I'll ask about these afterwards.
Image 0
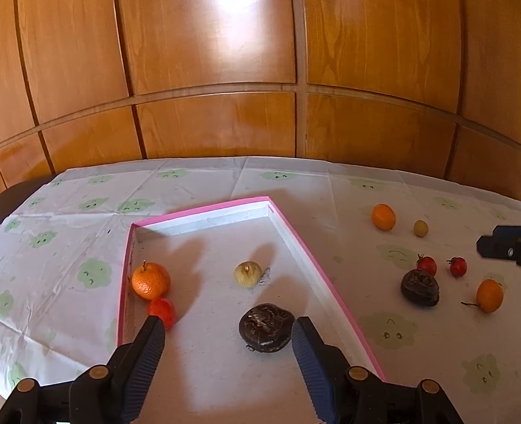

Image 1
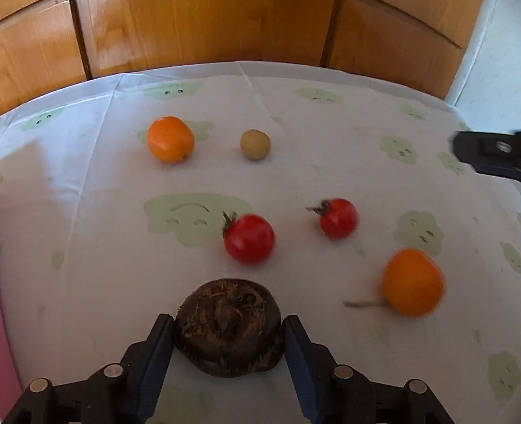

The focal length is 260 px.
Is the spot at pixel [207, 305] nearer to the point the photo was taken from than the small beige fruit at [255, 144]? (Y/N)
Y
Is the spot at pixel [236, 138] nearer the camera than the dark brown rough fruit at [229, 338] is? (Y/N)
N
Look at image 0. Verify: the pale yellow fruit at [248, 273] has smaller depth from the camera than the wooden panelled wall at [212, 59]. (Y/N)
Y
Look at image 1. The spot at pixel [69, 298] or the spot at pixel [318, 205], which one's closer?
spot at pixel [69, 298]
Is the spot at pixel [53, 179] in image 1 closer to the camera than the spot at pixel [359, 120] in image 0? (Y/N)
Y
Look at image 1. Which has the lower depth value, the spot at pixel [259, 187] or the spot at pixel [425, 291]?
spot at pixel [425, 291]
